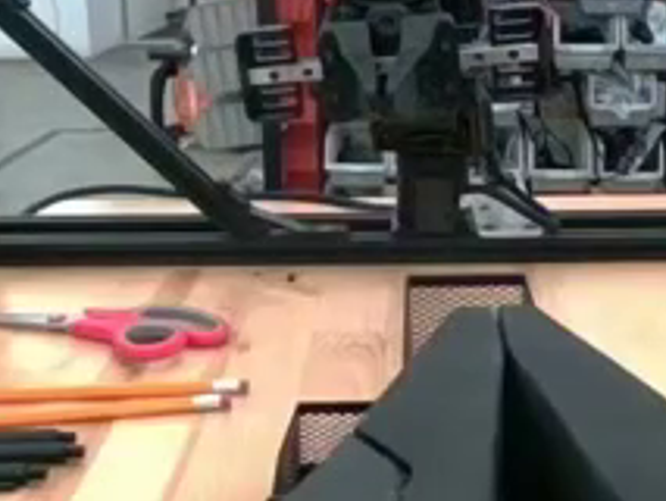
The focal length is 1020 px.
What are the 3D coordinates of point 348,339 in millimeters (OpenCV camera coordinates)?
(11, 54, 634)

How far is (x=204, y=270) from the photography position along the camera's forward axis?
2.517 ft

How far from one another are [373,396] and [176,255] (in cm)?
26.7

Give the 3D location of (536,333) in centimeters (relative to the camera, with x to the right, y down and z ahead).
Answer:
(1.9, 0.8, 9.4)

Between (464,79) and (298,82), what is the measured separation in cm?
10.2

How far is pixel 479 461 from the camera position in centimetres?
7.0

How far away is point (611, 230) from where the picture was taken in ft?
2.577

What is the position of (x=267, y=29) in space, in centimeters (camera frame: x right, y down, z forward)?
(-4.0, -13.6, 61.8)

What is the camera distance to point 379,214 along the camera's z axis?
2.676ft

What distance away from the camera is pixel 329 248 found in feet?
2.524

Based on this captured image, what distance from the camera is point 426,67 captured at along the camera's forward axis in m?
0.590

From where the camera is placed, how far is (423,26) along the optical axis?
57.4 cm

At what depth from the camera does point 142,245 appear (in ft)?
2.562

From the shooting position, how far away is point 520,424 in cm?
8.6

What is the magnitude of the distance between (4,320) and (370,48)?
304 mm
